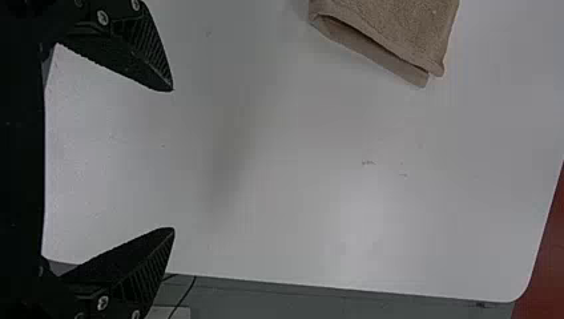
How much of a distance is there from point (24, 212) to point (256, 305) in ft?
3.897

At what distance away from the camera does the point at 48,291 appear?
9.4 cm

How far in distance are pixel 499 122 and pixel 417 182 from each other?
0.473ft

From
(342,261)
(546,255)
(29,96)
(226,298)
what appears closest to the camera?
(29,96)

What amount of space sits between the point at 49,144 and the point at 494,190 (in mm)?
478

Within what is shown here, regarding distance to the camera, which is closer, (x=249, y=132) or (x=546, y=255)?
(x=249, y=132)

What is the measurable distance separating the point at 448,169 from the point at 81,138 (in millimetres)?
374

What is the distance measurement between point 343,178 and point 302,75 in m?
0.112

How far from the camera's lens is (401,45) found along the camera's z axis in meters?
0.289

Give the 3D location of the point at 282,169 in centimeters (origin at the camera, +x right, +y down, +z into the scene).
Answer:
(-0.3, 1.1, 27.5)

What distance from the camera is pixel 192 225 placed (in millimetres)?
254

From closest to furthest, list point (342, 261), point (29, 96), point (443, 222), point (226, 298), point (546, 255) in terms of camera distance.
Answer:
1. point (29, 96)
2. point (342, 261)
3. point (443, 222)
4. point (226, 298)
5. point (546, 255)

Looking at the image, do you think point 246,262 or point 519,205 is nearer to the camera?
point 246,262

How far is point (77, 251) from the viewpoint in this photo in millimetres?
228

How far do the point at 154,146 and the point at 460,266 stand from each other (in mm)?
387

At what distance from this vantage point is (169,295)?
1039mm

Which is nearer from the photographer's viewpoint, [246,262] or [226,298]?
[246,262]

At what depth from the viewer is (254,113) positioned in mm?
261

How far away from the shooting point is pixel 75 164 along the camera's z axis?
0.221 m

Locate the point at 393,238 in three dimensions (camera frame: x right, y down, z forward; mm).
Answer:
(121, 91, 327)

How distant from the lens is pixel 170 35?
9.15 inches

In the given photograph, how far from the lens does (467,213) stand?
0.361 metres

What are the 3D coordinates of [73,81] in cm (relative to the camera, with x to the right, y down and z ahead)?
(-16.0, -5.8, 21.5)
